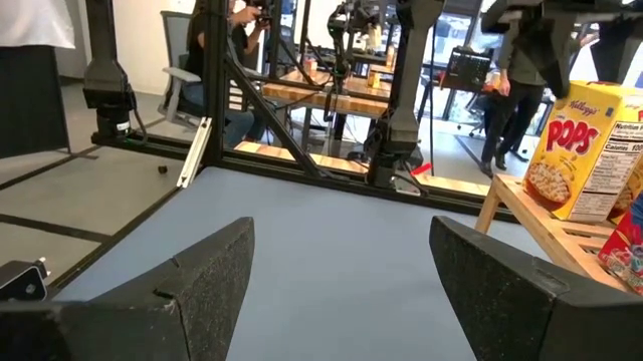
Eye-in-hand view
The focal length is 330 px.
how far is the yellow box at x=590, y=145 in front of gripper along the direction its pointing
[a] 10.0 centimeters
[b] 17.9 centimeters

[b]

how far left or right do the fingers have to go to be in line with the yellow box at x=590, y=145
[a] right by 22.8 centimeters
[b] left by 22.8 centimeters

[a]

